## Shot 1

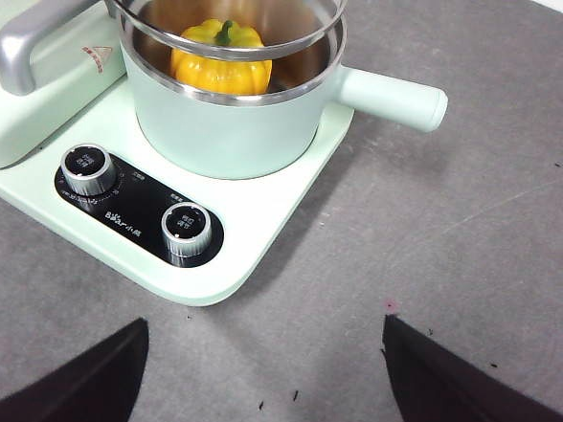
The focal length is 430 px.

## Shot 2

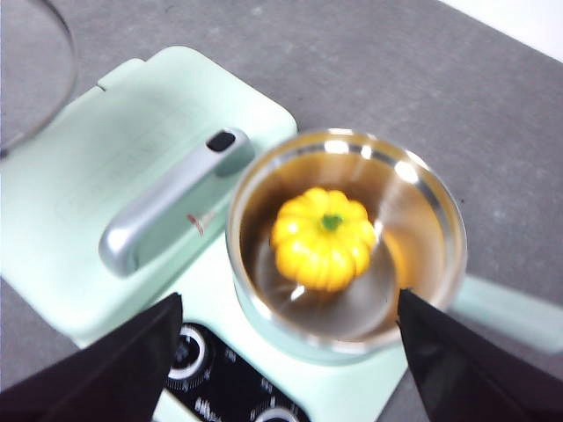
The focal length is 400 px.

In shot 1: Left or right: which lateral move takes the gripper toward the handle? Right
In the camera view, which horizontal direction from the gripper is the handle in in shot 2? Left
